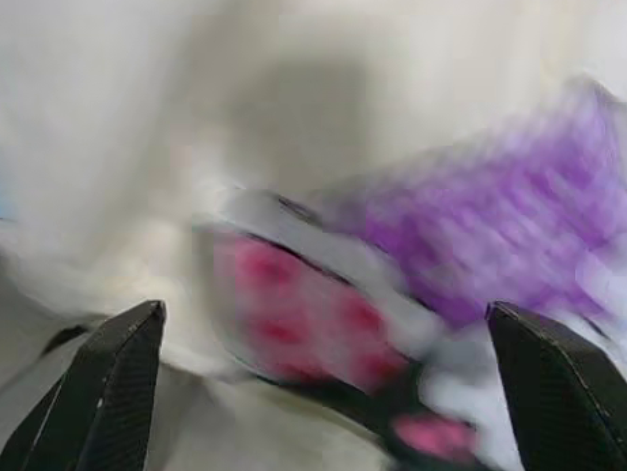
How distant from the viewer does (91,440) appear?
7.1 centimetres

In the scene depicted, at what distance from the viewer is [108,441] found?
0.077 m

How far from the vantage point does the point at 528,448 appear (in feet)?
0.322

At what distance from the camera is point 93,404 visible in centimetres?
7.5

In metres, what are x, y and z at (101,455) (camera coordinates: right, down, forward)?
(-0.029, 0.030, 0.074)

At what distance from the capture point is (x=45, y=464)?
67 mm

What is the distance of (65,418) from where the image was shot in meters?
0.073

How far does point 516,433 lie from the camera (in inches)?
4.16

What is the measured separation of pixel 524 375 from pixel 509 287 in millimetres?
74

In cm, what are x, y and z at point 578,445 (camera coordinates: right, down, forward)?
(3.9, 3.1, 8.1)

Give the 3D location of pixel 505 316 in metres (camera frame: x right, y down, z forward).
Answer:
(0.038, 0.016, 0.110)

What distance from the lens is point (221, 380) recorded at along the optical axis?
205mm

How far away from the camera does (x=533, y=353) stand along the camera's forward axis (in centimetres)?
9.7
